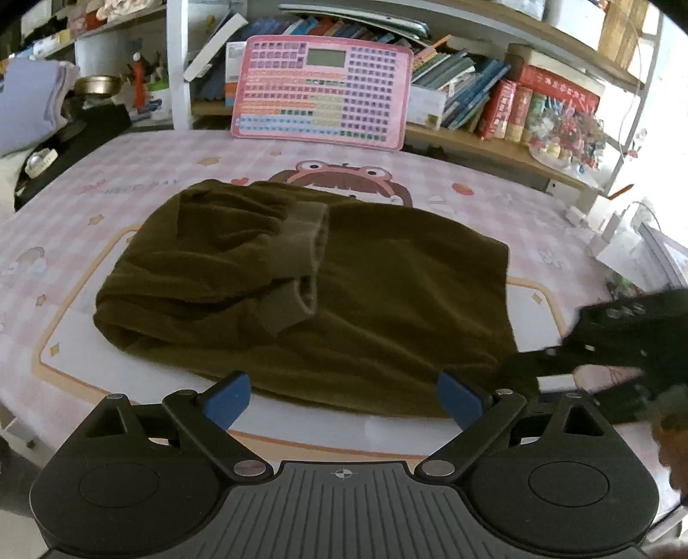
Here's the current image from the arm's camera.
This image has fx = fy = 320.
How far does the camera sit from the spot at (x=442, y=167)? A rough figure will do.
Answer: Depth: 52cm.
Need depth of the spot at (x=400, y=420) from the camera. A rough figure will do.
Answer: Somewhere near 21cm.
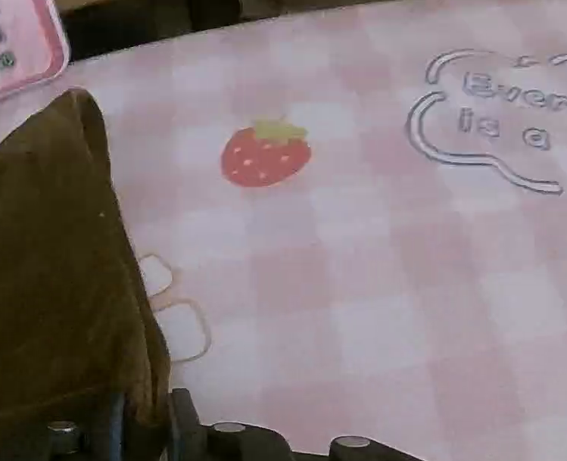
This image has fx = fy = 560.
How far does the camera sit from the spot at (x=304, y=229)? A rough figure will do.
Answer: Depth: 21cm.
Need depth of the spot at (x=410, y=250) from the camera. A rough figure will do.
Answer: Somewhere near 20cm.
